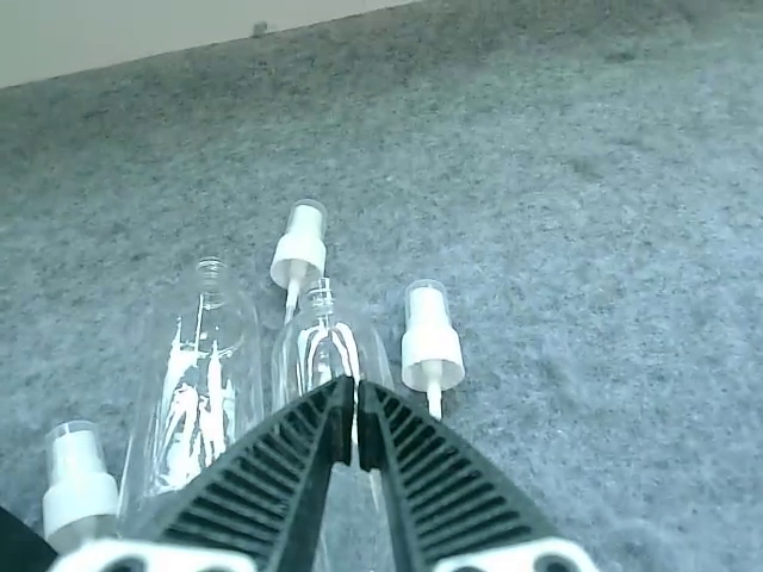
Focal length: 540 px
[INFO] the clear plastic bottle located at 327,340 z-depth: 7 inches
